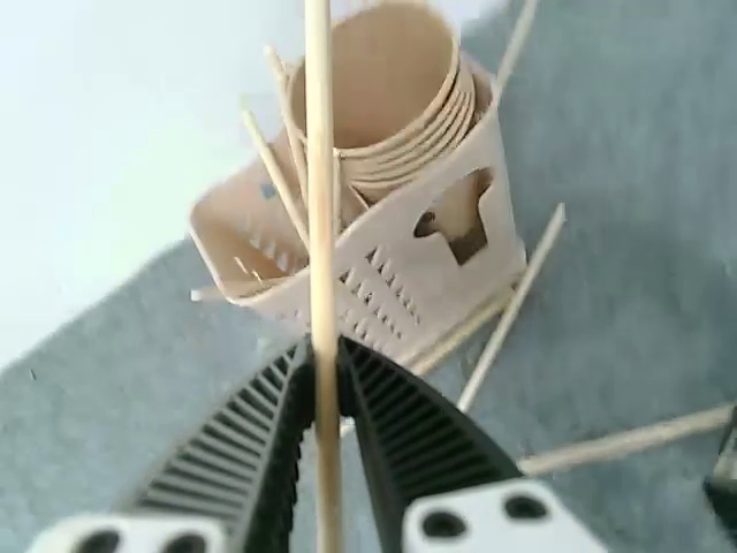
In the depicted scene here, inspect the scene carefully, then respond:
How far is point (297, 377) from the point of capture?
112mm

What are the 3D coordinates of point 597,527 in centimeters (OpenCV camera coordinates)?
(12.8, 13.8, 28.9)

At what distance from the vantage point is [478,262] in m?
0.307

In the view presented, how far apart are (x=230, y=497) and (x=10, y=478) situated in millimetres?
445

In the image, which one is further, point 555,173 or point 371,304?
point 555,173

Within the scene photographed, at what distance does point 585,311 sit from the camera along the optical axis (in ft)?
1.083

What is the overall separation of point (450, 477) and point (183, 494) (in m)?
0.042

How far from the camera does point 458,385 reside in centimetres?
33.8

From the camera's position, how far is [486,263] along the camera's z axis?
0.314 metres

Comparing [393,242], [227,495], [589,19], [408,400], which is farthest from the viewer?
[589,19]

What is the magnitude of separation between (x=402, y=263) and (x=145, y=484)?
0.647ft

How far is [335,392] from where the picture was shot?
0.410 feet

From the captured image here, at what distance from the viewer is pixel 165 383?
40.4cm

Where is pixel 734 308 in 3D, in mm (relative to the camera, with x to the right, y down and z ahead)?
(216, 17, 307)

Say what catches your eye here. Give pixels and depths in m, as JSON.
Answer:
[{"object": "held chopstick", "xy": [319, 174], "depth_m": 0.119}, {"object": "basket", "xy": [381, 270], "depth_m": 0.264}]

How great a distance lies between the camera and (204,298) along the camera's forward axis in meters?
0.421

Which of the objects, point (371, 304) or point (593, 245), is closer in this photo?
point (371, 304)

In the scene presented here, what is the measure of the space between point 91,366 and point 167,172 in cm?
17.3
